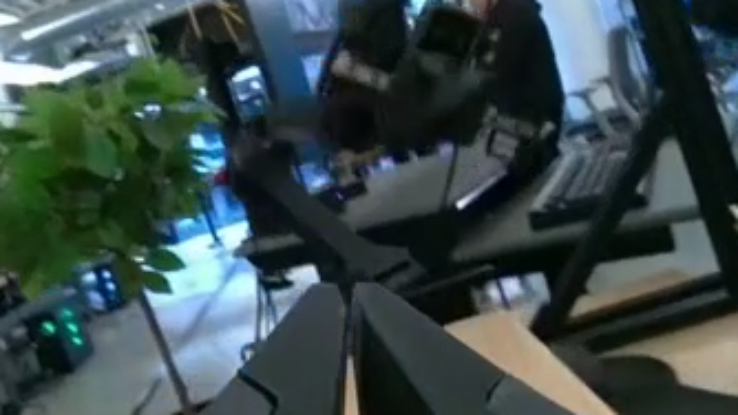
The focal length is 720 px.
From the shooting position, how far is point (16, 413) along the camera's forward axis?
13.937 ft

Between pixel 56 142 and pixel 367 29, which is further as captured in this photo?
pixel 367 29

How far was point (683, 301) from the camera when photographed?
80.9 cm

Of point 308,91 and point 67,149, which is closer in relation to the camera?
point 67,149

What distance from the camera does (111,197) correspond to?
0.54 meters

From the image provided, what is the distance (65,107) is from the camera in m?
0.50

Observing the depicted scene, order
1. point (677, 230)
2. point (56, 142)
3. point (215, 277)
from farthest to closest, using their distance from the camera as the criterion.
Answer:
point (215, 277)
point (677, 230)
point (56, 142)

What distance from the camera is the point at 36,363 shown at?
4.75 m

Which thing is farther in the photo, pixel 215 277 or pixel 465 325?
pixel 215 277

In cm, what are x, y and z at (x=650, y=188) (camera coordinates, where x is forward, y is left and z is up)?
(103.3, -37.8, 2.7)

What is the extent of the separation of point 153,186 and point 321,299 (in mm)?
483

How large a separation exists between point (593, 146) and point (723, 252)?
62.3 centimetres

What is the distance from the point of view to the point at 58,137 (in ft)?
1.63

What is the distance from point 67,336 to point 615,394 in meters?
4.88

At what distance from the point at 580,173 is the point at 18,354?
453.3 centimetres

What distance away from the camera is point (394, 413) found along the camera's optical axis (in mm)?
83

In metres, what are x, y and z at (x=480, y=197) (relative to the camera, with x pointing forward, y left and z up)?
(1.255, -0.184, 0.018)

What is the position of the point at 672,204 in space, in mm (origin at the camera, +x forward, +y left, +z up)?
(978, -385, 5)

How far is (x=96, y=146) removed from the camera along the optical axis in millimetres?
509

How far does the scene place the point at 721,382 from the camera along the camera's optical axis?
0.66 metres

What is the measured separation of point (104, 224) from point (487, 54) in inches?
13.36

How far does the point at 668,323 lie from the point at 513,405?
78.6 cm

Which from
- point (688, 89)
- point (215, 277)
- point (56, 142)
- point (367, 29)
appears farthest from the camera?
point (215, 277)
